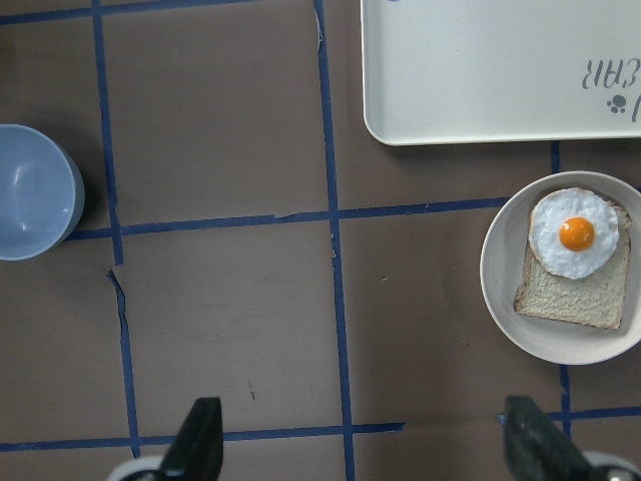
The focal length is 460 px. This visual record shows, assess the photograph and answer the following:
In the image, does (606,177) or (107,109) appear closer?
(606,177)

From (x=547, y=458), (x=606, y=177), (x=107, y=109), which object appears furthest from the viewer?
(x=107, y=109)

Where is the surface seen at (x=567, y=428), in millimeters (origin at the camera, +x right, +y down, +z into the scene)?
(268, 204, 509)

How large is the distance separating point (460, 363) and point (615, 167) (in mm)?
267

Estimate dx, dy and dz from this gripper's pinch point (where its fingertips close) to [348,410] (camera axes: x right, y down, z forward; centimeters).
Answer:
(1.5, 12.9, 35.6)

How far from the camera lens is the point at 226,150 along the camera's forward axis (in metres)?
0.506

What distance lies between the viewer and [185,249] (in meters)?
0.513

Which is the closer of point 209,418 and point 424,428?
point 209,418

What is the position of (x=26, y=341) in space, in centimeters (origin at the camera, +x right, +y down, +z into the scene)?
(-33.5, 11.2, 52.3)

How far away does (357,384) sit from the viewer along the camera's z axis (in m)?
0.514

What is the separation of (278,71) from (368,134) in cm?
11.8

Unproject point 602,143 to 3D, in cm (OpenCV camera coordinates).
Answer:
(29.8, -10.5, 49.4)

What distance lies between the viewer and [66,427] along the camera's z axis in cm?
52.6

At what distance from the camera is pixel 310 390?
51.6 cm

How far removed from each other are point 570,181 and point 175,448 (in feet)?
1.562

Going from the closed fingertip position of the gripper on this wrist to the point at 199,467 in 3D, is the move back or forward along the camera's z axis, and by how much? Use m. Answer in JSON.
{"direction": "back", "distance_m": 0.038}

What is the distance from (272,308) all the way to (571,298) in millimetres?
315

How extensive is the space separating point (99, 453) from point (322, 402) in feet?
0.856

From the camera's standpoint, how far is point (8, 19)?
19.94 inches

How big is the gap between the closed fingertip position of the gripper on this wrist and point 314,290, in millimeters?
351

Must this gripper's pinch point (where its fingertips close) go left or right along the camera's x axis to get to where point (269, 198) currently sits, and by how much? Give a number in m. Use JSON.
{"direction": "left", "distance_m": 0.071}

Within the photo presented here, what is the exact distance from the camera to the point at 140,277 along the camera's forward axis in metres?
0.516

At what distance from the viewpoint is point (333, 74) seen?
499mm

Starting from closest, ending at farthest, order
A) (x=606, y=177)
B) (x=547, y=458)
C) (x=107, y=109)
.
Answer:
(x=547, y=458), (x=606, y=177), (x=107, y=109)

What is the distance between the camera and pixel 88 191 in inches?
20.20

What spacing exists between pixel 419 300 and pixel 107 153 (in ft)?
1.239
